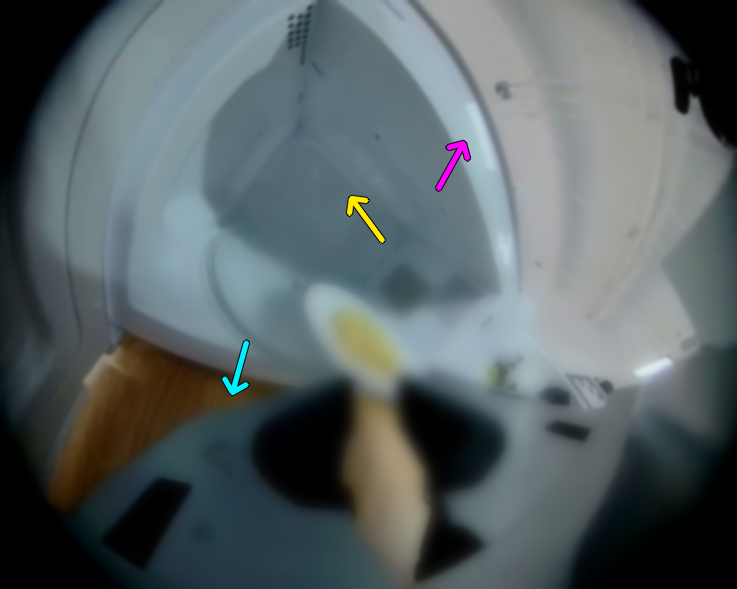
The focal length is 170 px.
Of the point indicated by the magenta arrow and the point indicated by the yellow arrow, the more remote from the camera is the point indicated by the yellow arrow.
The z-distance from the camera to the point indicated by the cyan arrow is 11 centimeters.
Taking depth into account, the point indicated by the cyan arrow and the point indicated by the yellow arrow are 33 centimeters apart.
